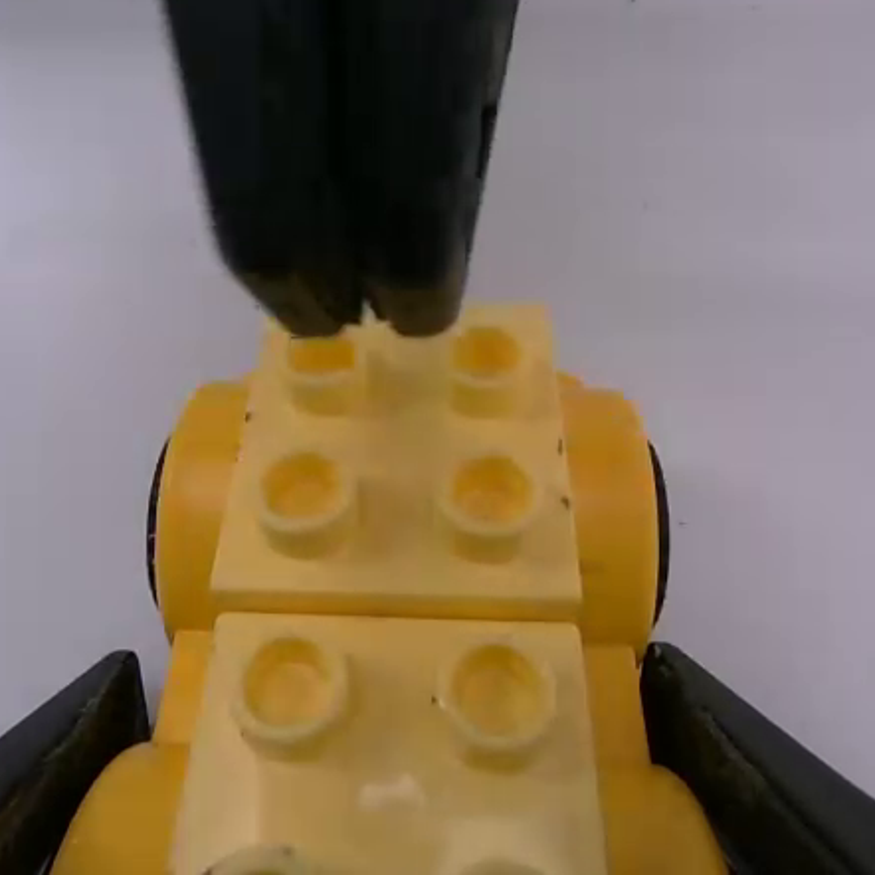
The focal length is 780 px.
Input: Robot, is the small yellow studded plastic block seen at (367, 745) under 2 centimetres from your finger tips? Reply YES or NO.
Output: NO
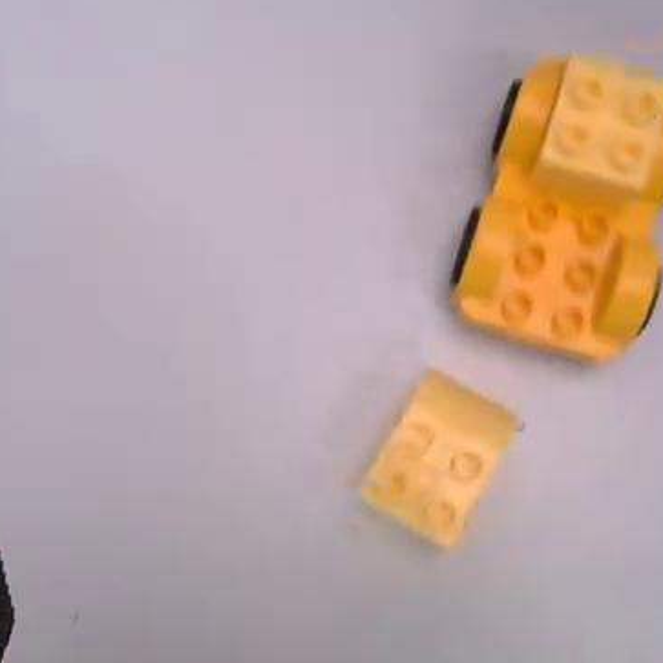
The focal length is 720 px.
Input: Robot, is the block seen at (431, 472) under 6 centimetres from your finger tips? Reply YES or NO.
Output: NO
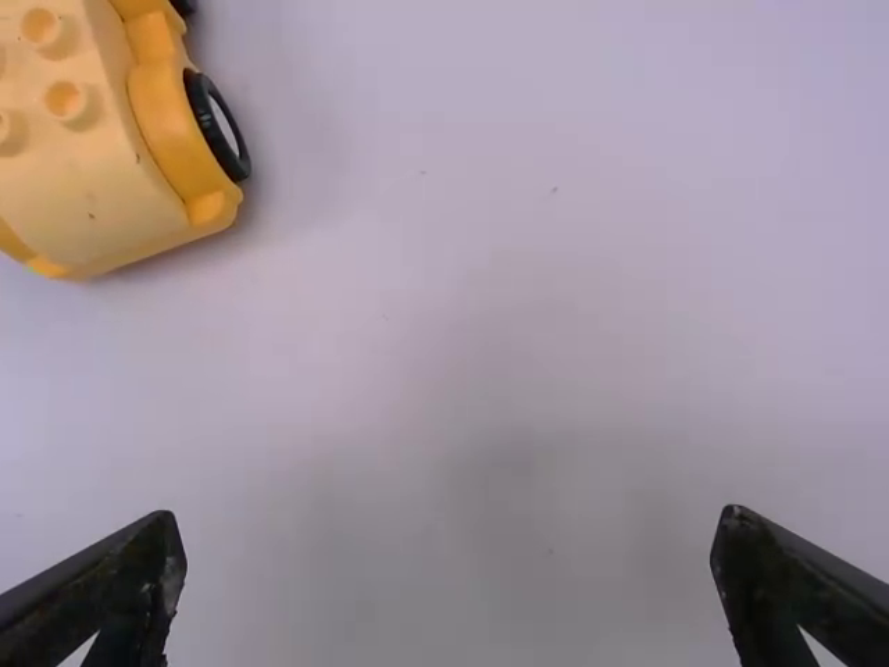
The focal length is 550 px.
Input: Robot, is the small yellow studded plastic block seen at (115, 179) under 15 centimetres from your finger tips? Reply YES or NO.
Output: YES
